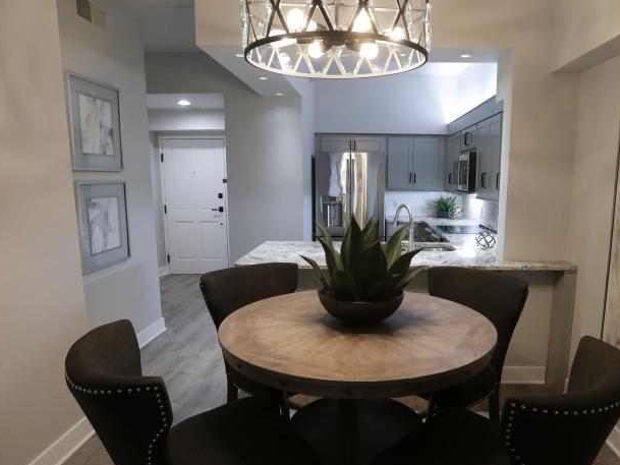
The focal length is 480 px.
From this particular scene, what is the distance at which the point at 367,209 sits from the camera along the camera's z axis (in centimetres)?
594

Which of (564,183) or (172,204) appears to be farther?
(172,204)

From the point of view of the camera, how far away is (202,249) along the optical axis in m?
7.16

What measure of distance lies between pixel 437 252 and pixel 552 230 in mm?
784

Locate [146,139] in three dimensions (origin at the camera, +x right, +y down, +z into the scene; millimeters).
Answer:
(-1368, -777, 4327)

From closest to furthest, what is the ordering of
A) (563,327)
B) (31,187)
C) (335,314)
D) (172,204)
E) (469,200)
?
(335,314) < (31,187) < (563,327) < (469,200) < (172,204)

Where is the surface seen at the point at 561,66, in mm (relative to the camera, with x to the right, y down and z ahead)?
(1508, -993, 2753)

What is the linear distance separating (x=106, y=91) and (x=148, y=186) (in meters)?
0.90

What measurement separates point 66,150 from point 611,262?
2879mm

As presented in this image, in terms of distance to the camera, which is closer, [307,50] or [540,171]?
[307,50]

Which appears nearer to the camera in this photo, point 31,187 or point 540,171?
point 31,187

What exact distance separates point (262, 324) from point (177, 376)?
6.33 ft

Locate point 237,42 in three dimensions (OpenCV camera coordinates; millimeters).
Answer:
(-434, -1185, 3143)

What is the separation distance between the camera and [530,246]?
3047 millimetres

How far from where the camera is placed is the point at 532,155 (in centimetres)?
297

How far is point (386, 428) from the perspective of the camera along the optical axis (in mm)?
2021

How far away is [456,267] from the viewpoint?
2.65 meters

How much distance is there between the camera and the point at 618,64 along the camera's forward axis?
2.41m

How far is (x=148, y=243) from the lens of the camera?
439cm

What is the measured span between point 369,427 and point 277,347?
73 cm

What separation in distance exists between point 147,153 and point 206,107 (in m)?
2.35

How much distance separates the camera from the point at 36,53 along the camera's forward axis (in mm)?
2431

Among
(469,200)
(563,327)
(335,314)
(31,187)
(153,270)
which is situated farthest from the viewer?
(469,200)
